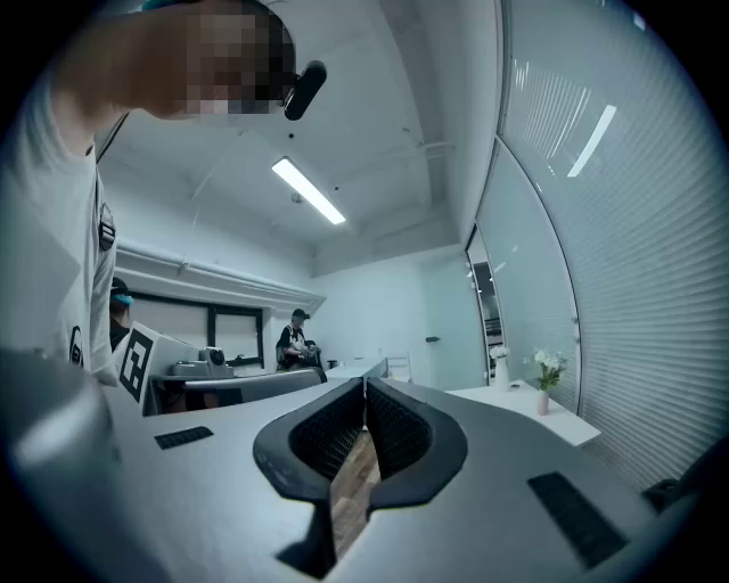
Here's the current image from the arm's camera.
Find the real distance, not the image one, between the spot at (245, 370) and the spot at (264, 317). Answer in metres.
0.929 metres
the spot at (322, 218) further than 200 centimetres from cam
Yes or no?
yes
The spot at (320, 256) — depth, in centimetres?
357.7 centimetres
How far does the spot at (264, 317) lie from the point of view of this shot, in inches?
105.1 inches
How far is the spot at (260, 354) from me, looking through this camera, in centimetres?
254.2 centimetres
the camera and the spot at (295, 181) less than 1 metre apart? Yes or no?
no
